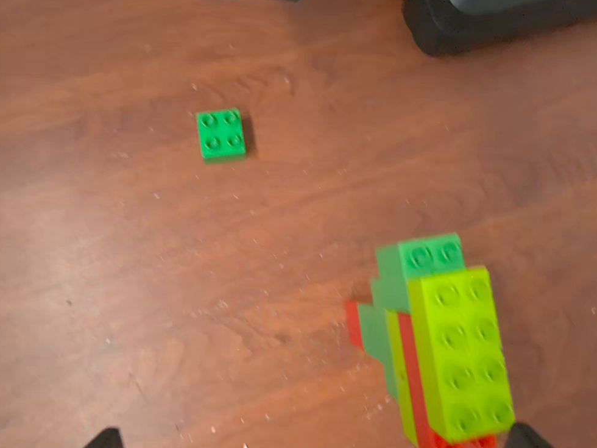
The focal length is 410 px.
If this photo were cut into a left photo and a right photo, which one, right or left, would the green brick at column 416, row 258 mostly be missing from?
left
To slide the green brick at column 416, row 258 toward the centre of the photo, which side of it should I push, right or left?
right
